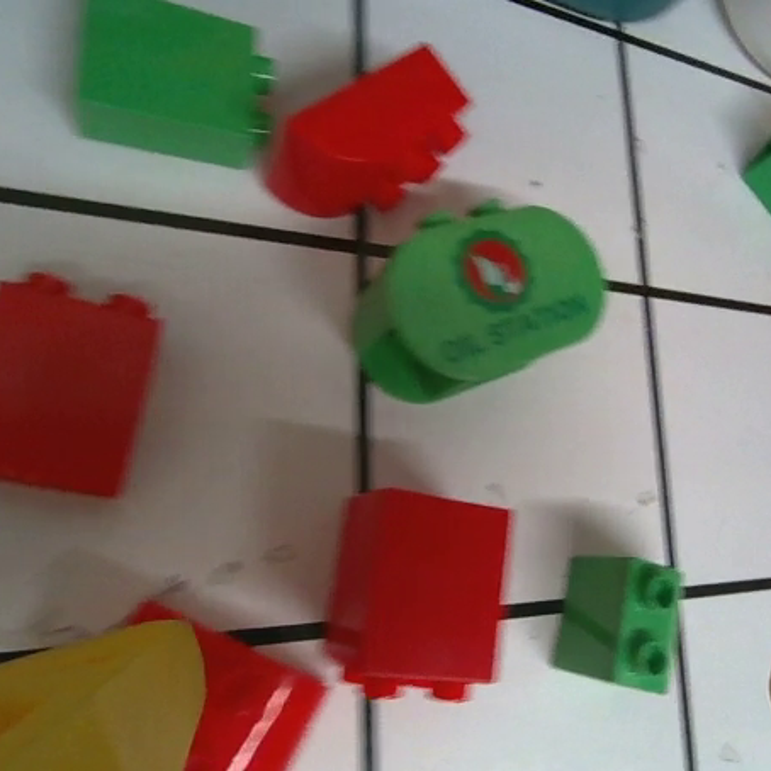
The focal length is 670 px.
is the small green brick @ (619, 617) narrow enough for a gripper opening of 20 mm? no
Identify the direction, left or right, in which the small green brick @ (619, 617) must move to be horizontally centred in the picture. left
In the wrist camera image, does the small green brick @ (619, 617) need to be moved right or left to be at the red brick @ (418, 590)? left
